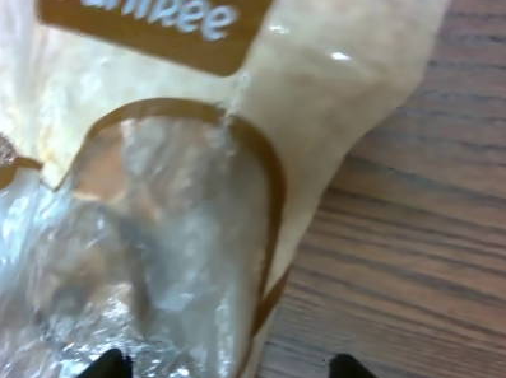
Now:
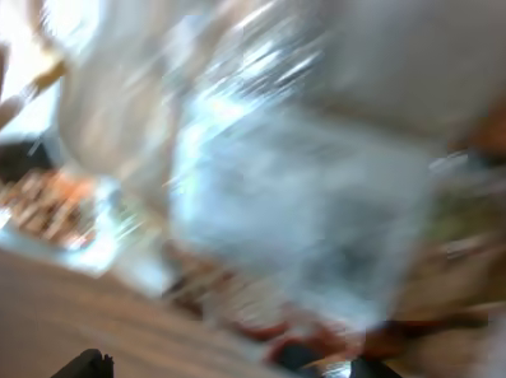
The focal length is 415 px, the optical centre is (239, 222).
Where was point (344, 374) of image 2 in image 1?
out of view
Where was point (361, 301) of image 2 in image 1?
out of view
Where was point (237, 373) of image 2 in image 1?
out of view
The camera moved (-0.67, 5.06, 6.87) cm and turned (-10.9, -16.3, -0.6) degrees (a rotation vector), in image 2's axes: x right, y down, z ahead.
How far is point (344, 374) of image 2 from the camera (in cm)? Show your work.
In image 1: out of view, so can't triangulate
Depth ≈ 10.4 cm
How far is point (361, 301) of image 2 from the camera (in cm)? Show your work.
In image 1: out of view, so can't triangulate
Depth ≈ 8.8 cm
